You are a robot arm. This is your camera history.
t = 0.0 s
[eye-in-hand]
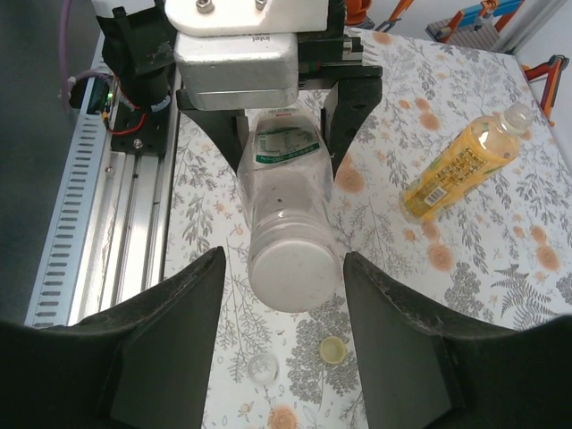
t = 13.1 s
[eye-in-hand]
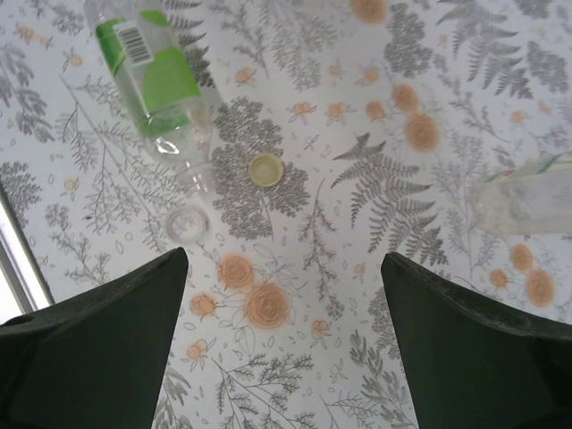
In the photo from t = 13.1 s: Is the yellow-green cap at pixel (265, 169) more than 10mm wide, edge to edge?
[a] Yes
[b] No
[a] Yes
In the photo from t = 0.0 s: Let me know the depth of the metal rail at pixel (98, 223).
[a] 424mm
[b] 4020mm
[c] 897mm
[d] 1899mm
[a] 424mm
